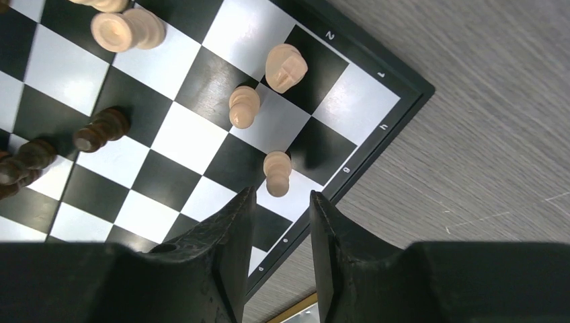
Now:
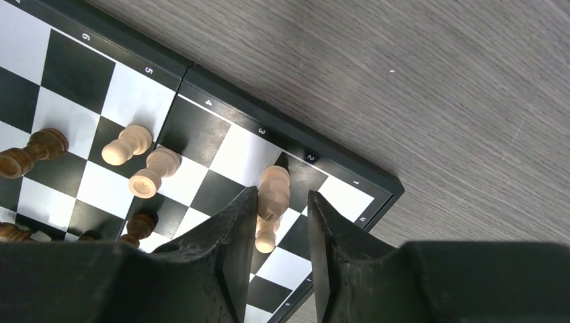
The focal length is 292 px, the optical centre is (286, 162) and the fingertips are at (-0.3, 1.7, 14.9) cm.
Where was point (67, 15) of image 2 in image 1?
out of view
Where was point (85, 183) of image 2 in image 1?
[37, 60]
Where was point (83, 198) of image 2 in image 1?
[34, 83]
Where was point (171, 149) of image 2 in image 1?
[153, 12]
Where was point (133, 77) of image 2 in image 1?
out of view
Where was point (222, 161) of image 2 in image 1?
[219, 36]
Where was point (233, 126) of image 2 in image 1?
out of view
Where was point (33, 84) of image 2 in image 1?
out of view
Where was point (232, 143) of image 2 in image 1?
[233, 10]
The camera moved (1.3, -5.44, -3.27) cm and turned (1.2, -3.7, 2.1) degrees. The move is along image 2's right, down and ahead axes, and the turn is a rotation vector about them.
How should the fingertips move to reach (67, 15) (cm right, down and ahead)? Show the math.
Match in image 1: out of view, so can't triangulate
Depth by eye ≈ 13.6 cm
Right of the camera ≈ -10.4 cm
Down from the camera ≈ -6.9 cm
From the fingertips = (right, down, depth) - fingertips = (-10.4, -6.9, 13.6) - (-0.3, 1.7, 14.9) = (-10.1, -8.6, -1.3) cm
Between the fingers? no
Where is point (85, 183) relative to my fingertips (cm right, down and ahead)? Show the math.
Match in image 1: (37, 60)
Lens distortion: small
Without the rotation = (37, 60) rotated by (-1.2, 3.7, -2.1) degrees = (66, 80)
Disparity in y = 80 - 183 = -103 px
Pixels from centre = 80 - 162 = -82 px
Depth = (focal length · move down - pixels from centre · move ahead) / disparity = (292 · (-5.44) - (-82) · (-3.27)) / (-103) = (-1588.48 - 268.14) / (-103) = -1856.62 / (-103) = 18.0 cm
Right of the camera = (x - centre x) · depth / focal length = (85 - 286) · 18.0 / 292 = -12.4 cm
Down from the camera = (y - centre y) · depth / focal length = (183 - 162) · 18.0 / 292 = 1.3 cm
From the fingertips = (right, down, depth) - fingertips = (-12.4, 1.3, 18.0) - (-0.3, 1.7, 14.9) = (-12.1, -0.4, 3.1) cm
Between the fingers? no
